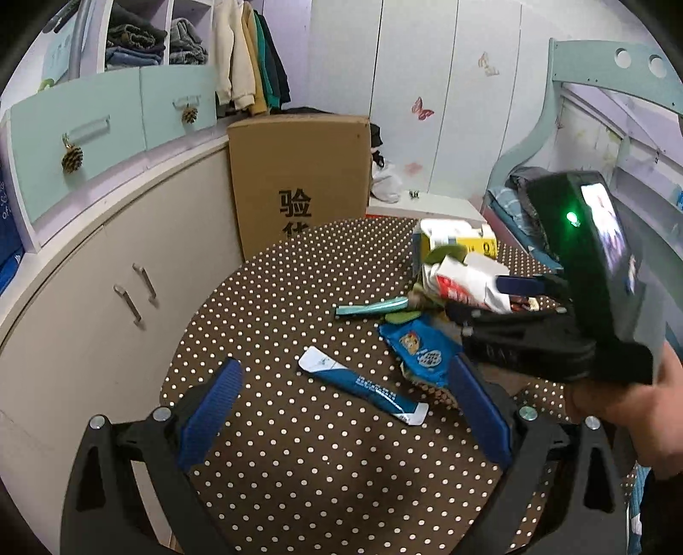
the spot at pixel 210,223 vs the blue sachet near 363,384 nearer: the blue sachet near 363,384
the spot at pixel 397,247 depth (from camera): 36 centimeters
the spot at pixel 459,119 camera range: 113 centimeters
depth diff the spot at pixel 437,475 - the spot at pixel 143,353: -30 centimeters
